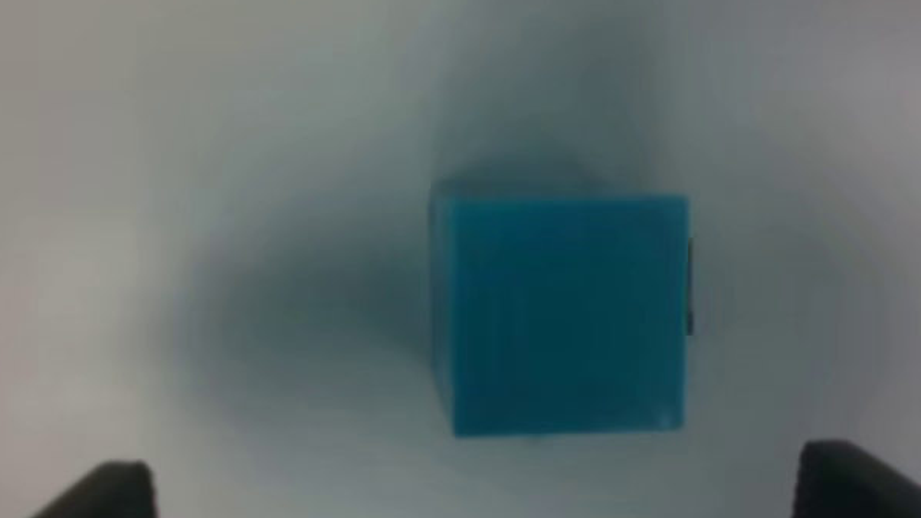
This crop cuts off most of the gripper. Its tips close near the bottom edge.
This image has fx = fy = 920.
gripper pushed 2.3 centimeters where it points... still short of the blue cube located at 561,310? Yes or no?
Yes
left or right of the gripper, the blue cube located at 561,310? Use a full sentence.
For alignment with the blue cube located at 561,310, the direction of travel is right.
